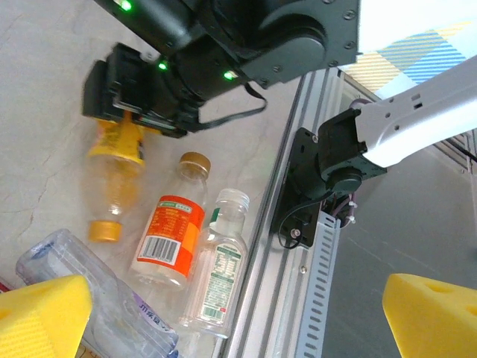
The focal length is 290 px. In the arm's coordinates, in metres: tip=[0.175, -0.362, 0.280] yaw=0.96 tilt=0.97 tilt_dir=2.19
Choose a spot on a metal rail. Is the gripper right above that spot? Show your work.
Metal rail: pixel (268, 298)
Where the gripper would land: (136, 307)
Error right in the picture ~ 0.172 m
Error up in the picture ~ 0.012 m
Picture right, in the arm's axes = (cos(yaw), sin(yaw)) = (cos(0.96), sin(0.96)) = (0.574, 0.819)
Picture up, in the arm's axes = (-sin(yaw), cos(yaw)) = (-0.819, 0.574)
Move = error right * picture right + error up * picture up = 0.172 * (0.574, 0.819) + 0.012 * (-0.819, 0.574) = (0.089, 0.148) m
Goal = tip + move = (0.175, -0.362) + (0.089, 0.148) = (0.264, -0.214) m
Distance to move = sqrt(0.089**2 + 0.148**2) = 0.173 m
Lined up (within 0.02 m)? 0.173 >= 0.02, so no
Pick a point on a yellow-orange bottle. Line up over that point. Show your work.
Yellow-orange bottle: pixel (115, 179)
Where the gripper would land: (136, 307)
Error right in the picture ~ -0.035 m
Error up in the picture ~ 0.123 m
Picture right, in the arm's axes = (cos(yaw), sin(yaw)) = (cos(0.96), sin(0.96)) = (0.574, 0.819)
Picture up, in the arm's axes = (-sin(yaw), cos(yaw)) = (-0.819, 0.574)
Move = error right * picture right + error up * picture up = -0.035 * (0.574, 0.819) + 0.123 * (-0.819, 0.574) = (-0.121, 0.042) m
Goal = tip + move = (0.175, -0.362) + (-0.121, 0.042) = (0.054, -0.320) m
Distance to move = sqrt((-0.121)**2 + 0.042**2) = 0.128 m
Lined up before moving (within 0.02 m)? 0.128 >= 0.02, so no
